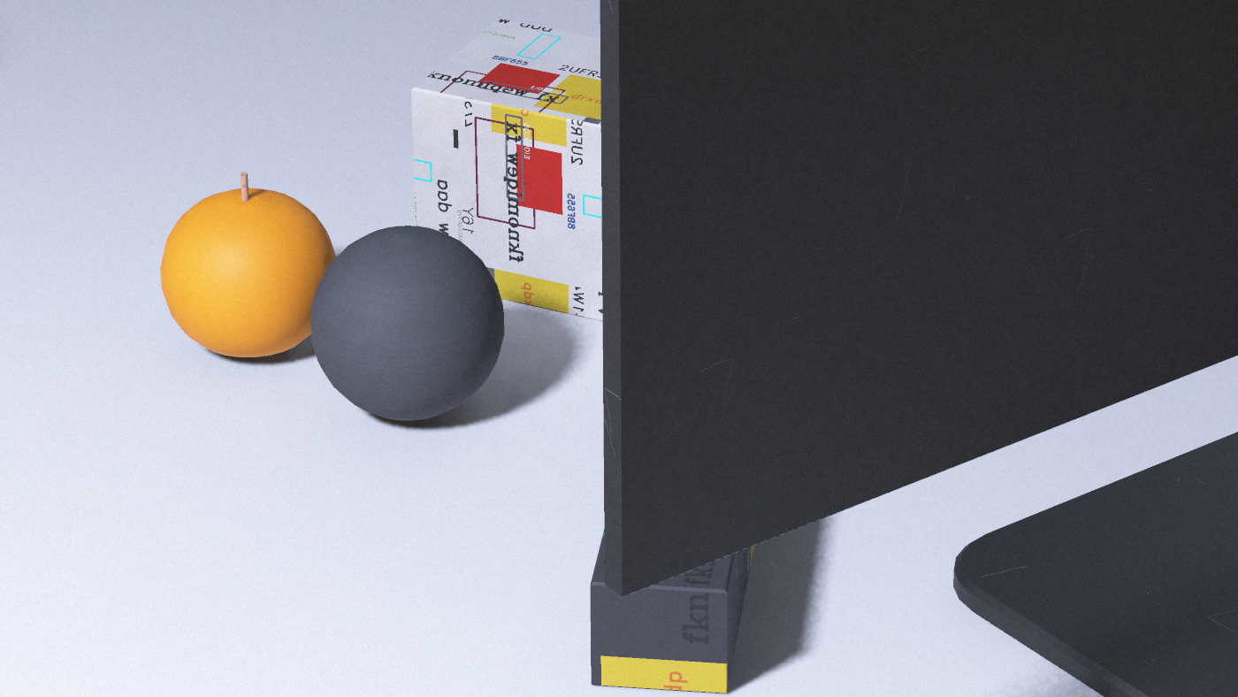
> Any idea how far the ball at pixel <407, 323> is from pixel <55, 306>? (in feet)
0.6 ft
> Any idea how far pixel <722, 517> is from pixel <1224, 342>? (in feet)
0.6 ft
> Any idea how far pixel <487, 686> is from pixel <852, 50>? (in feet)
0.9 ft
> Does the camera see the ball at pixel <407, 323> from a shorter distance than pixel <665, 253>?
no
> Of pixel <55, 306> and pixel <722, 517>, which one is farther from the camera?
pixel <55, 306>
